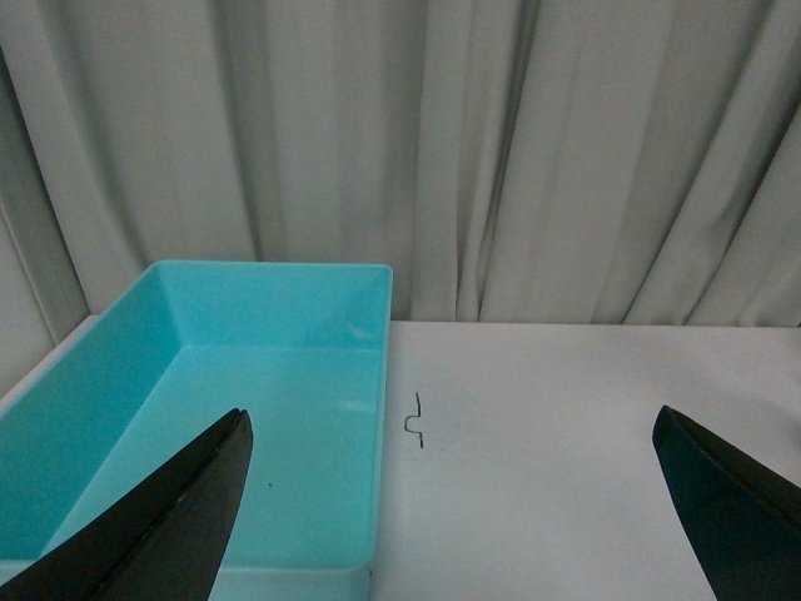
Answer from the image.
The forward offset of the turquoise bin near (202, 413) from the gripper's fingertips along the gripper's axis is 275 mm.
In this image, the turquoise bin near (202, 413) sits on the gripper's left.
